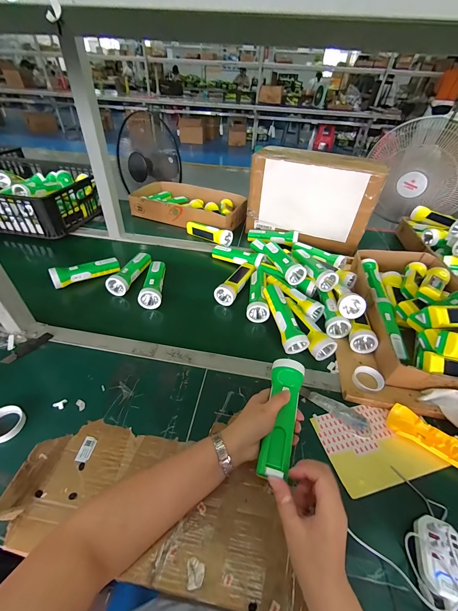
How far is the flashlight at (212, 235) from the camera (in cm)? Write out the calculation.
Opposite edges: (186, 228), (233, 239)
Real size: about 16.5 cm
Size in pixels = sqrt((233 - 186)^2 + (239 - 228)^2) = 48 px
Focal length: about 260 px
Depth = focal length * real size / size in pixels = 260 * 16.5 / 48 = 89.4 cm
